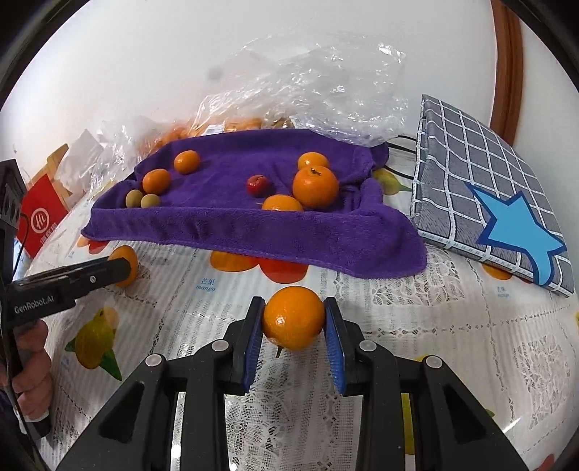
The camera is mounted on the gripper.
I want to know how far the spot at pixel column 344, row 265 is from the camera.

0.156 meters

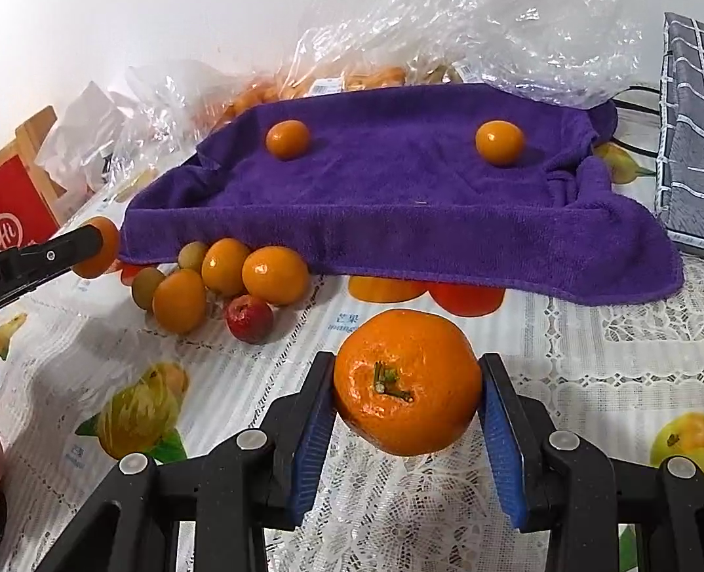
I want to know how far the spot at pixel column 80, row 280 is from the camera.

0.302 meters

